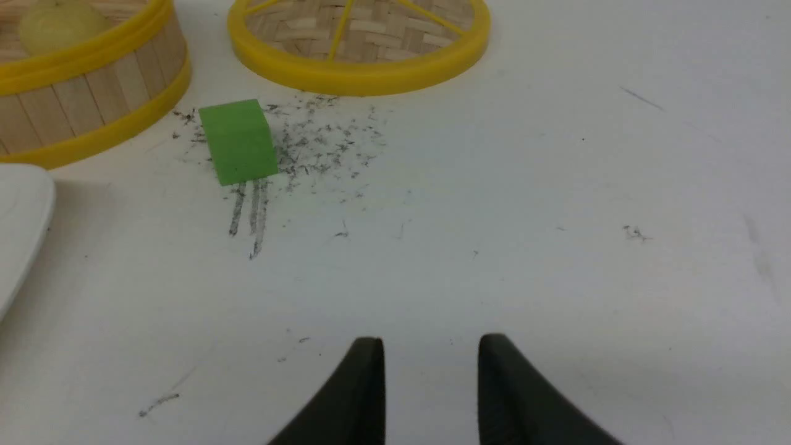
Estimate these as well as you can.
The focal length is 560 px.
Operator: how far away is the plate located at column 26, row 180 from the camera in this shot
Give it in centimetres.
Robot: Maybe 28.4cm.
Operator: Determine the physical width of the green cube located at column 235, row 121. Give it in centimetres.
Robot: roughly 3.4cm
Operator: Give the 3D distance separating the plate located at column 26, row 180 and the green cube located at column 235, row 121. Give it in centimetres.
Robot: I get 10.7cm.
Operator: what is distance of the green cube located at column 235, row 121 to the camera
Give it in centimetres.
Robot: Depth: 30.7cm.
